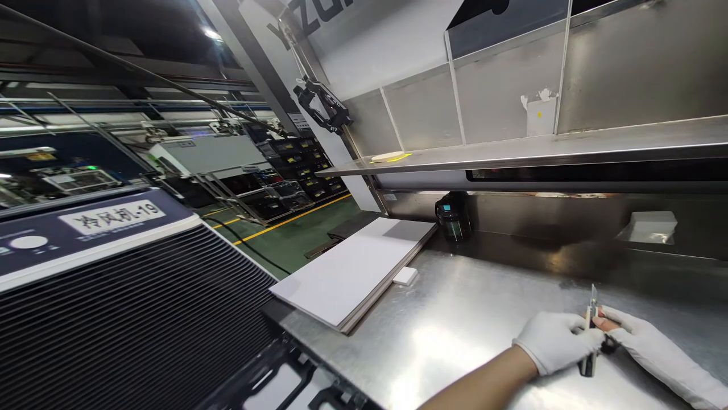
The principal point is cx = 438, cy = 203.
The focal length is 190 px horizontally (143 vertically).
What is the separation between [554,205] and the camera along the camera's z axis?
1.901ft

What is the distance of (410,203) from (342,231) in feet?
4.839

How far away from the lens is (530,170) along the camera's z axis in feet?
3.212

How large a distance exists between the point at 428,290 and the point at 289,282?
1.474 ft

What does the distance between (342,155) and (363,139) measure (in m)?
0.171

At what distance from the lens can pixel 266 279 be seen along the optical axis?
0.581 metres

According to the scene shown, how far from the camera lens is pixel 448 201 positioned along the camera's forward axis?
0.616 meters

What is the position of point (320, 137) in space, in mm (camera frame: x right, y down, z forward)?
(-502, -374, 792)

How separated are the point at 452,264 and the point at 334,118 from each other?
29.34 inches

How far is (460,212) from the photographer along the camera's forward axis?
0.634 m

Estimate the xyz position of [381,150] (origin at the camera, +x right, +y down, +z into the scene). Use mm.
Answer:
(-202, -249, 654)

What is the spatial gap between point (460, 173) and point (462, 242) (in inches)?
13.81

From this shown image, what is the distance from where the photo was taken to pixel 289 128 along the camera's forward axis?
3.695m

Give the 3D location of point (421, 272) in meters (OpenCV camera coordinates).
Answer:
(-0.052, 0.278, 0.568)

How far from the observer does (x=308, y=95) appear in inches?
23.59

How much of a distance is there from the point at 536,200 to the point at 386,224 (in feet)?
2.004

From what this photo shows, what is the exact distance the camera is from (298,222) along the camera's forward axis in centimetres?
346.7

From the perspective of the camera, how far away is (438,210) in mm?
627
